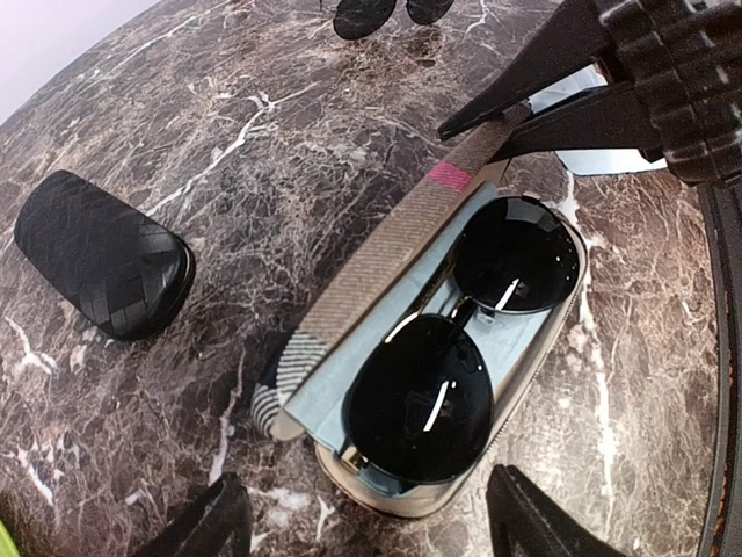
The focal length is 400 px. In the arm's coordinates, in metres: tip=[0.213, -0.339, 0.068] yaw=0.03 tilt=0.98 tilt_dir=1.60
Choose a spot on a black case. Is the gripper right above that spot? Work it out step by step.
Black case: pixel (119, 266)
Where the gripper would land: (371, 494)
Error right in the image: about -0.113 m
Error up in the image: about 0.088 m
Image right, in the arm's axes = (cos(yaw), sin(yaw)) = (cos(0.03), sin(0.03)) = (1.000, 0.030)
Image up, in the arm's axes = (-sin(yaw), cos(yaw)) = (-0.030, 1.000)
Move = error right * image right + error up * image up = -0.113 * (1.000, 0.030) + 0.088 * (-0.030, 1.000) = (-0.116, 0.085) m
Target = tip + move = (0.213, -0.339) + (-0.116, 0.085) = (0.097, -0.254) m
Length of the move = sqrt((-0.116)^2 + 0.085^2) = 0.144 m
Lined up (within 0.02 m)? 0.144 >= 0.02, so no
